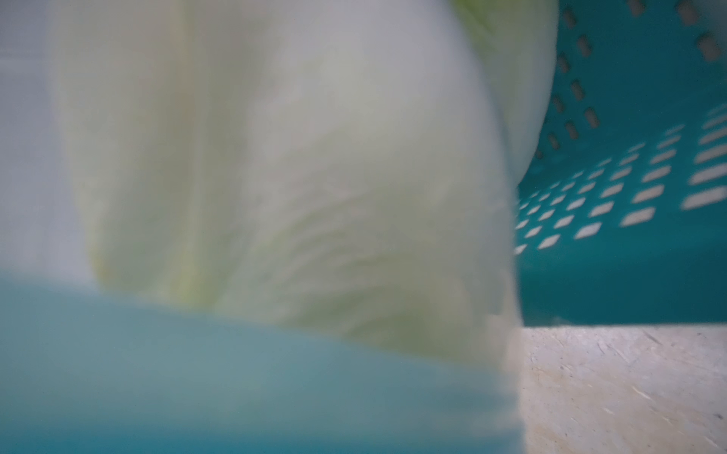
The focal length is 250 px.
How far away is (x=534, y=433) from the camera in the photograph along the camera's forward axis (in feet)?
0.665

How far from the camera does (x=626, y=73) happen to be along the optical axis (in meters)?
0.101

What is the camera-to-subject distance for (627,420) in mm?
146

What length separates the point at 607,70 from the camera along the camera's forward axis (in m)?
0.105

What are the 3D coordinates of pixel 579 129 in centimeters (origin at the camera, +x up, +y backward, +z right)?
(4.8, -11.9, 10.4)

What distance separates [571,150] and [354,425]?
149 millimetres

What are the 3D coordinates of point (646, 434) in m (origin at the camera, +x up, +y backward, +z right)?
(-0.100, -0.140, 0.159)

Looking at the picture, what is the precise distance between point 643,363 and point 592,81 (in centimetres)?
13.5

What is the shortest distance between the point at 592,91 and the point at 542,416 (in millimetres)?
207

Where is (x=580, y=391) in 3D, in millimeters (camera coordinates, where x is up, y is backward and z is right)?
(-91, -164, 144)

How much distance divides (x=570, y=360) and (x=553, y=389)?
0.100 ft

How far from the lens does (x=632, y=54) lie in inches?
3.87

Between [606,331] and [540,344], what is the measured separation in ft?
0.140

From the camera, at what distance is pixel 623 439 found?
15.0cm

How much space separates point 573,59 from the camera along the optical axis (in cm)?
10.9

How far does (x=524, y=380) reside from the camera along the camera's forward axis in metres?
0.198

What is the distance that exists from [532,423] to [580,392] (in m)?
0.058

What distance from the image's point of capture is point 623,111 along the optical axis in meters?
0.106
